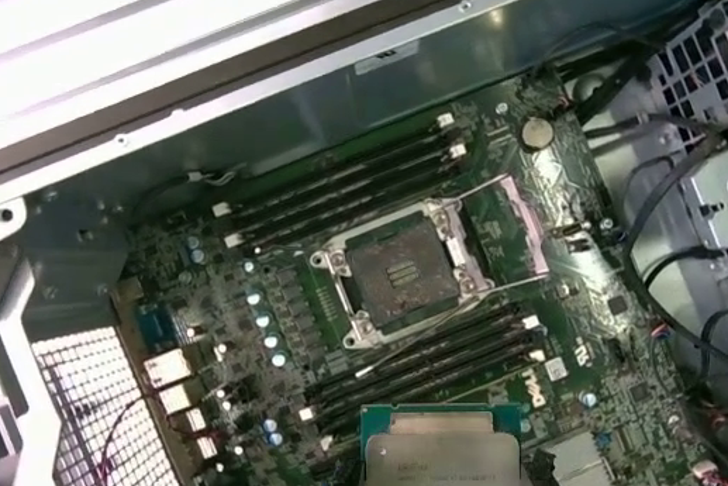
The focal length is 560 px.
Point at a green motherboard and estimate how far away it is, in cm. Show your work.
Pixel: (455, 234)
Endpoints: (253, 421), (622, 285)
Size in pixels = sqrt((622 - 253)^2 + (421 - 285)^2) = 393 px
True size: about 25.3 cm
Distance = focal length * true size / size in pixels = 560 * 25.3 / 393 = 36.1 cm
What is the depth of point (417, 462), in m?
0.154
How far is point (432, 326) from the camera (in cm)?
35.8
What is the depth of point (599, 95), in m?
0.373
